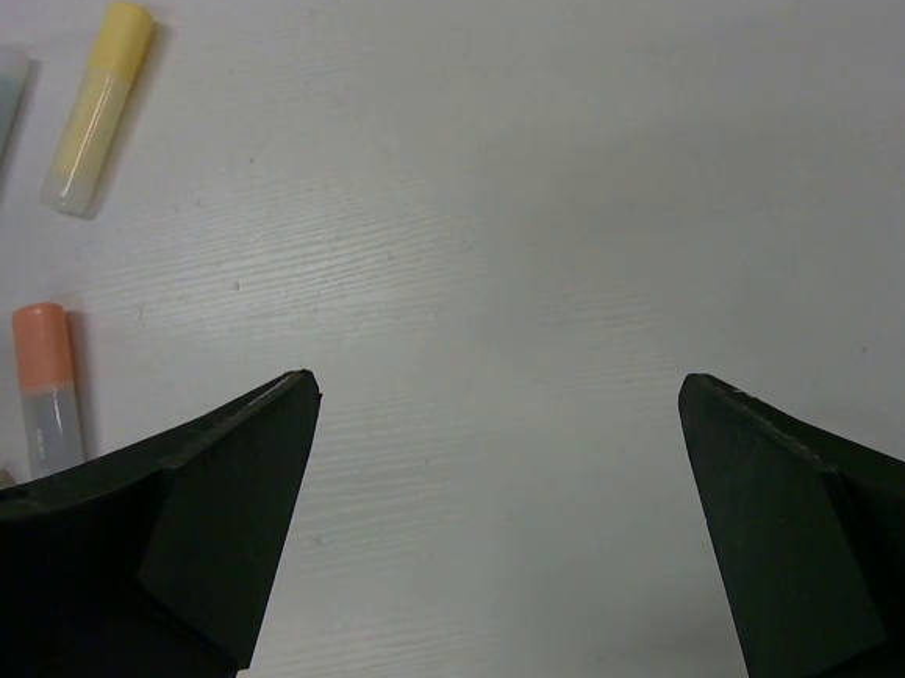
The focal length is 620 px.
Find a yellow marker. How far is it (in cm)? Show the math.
Pixel: (116, 53)
Edge pixels: (60, 210), (135, 5)
Size in pixels = √((135 - 60)² + (210 - 5)²) = 218 px
Real size ≈ 11.6 cm
Distance = focal length × real size / size in pixels = 620 × 11.6 / 218 = 33.0 cm
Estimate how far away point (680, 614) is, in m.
0.270
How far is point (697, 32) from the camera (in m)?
0.317
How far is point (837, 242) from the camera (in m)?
0.293
